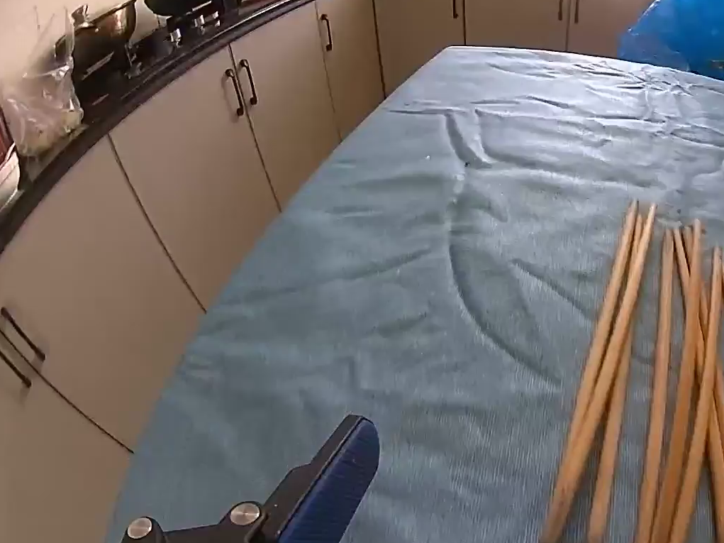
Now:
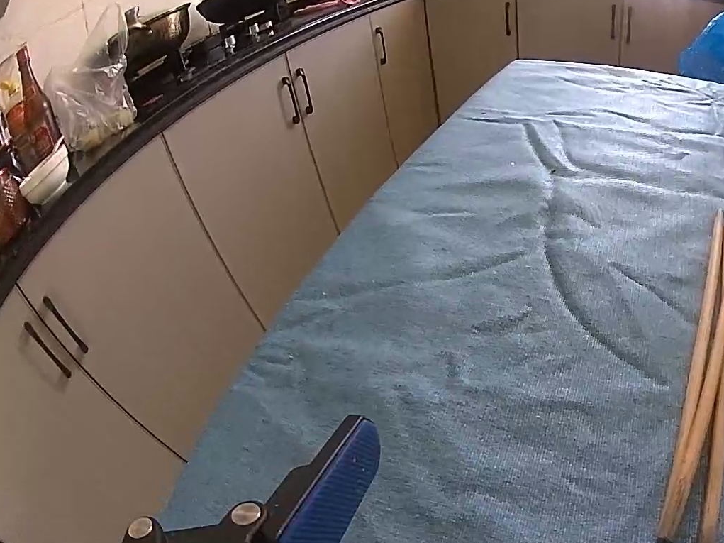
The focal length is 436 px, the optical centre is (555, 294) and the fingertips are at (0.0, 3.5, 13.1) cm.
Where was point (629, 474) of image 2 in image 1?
[516, 478]
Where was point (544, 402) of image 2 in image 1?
[436, 404]
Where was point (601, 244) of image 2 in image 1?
[506, 239]
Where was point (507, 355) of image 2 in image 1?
[404, 358]
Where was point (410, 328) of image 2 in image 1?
[316, 332]
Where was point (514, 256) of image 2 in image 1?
[418, 255]
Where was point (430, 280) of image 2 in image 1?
[336, 282]
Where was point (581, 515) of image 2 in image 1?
[467, 519]
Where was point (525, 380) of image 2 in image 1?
[419, 382]
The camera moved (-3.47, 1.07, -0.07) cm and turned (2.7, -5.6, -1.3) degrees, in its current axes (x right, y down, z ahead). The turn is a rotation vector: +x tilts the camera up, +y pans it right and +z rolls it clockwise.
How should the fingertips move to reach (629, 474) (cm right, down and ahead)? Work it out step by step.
Match in image 1: (516, 478)
Lens distortion: too large to triangulate
Estimated depth ~ 17.9 cm
Right of the camera ~ 3.2 cm
Down from the camera ~ 7.9 cm
From the fingertips = (right, down, depth) - fingertips = (3.2, 7.9, 17.9) - (0.0, 3.5, 13.1) = (3.2, 4.4, 4.8) cm
If I closed now, would that point be between the fingertips? no
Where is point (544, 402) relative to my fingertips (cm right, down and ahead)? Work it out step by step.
Match in image 1: (436, 404)
Lens distortion: too large to triangulate
Estimated depth ~ 20.4 cm
Right of the camera = (x - centre x) * depth / focal length = (544 - 555) * 20.4 / 436 = -0.5 cm
Down from the camera = (y - centre y) * depth / focal length = (402 - 294) * 20.4 / 436 = 5.1 cm
From the fingertips = (right, down, depth) - fingertips = (-0.5, 5.1, 20.4) - (0.0, 3.5, 13.1) = (-0.5, 1.6, 7.3) cm
If I closed now, would that point be between the fingertips? no
